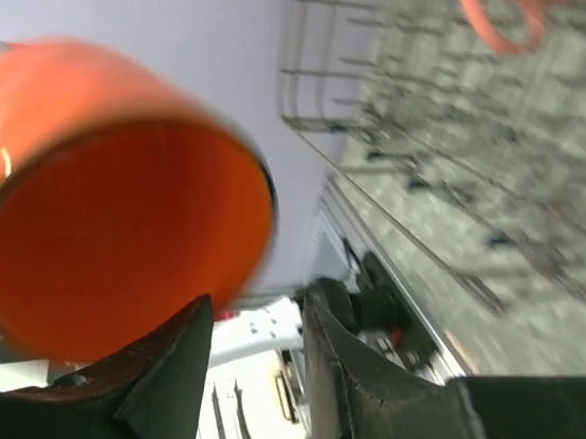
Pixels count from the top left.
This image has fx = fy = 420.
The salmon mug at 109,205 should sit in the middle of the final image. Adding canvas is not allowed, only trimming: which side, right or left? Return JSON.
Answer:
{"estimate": "right"}
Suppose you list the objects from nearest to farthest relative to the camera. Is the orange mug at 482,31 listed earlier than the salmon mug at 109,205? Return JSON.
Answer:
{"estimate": "no"}
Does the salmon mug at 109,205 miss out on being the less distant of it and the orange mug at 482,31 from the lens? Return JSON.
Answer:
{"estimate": "no"}
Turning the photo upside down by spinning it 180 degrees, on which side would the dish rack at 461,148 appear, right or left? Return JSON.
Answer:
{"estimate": "left"}
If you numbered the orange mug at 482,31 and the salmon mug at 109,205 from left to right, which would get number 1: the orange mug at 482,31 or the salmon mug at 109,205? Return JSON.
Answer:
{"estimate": "the salmon mug"}
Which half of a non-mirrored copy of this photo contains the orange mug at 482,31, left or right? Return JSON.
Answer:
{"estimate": "right"}
